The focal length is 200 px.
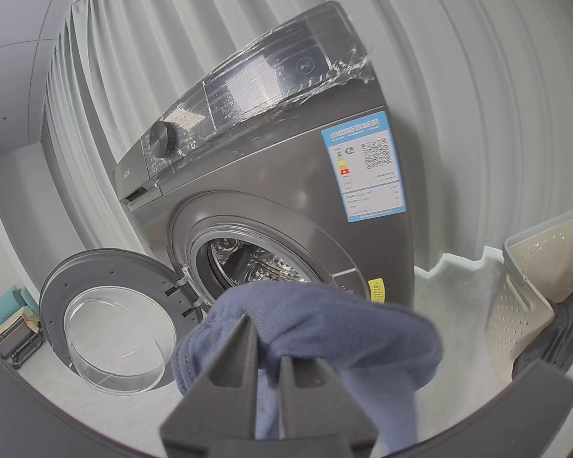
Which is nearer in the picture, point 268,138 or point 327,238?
point 268,138

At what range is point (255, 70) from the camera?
0.170 meters

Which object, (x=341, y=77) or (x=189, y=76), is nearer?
(x=341, y=77)

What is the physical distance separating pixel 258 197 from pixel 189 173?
120 millimetres

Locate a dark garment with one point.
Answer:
(565, 332)

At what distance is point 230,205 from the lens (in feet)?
0.970

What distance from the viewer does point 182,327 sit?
45.1cm

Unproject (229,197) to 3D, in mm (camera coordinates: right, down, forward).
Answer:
(-86, -47, 286)

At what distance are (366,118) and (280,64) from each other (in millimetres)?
103

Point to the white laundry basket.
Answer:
(556, 260)

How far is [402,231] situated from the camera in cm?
21.6

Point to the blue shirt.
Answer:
[323,327]

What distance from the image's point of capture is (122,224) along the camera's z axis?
1.193 meters

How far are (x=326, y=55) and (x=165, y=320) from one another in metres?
0.605

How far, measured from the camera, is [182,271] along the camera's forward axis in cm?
47.8

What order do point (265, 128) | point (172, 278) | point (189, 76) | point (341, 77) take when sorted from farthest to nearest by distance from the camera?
point (189, 76)
point (172, 278)
point (265, 128)
point (341, 77)

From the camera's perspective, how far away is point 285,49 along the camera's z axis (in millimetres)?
150

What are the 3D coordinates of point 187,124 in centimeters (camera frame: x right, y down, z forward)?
(-13.9, -14.7, 23.0)

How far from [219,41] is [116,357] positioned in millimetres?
1172

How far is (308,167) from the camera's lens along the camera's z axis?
21.4 cm
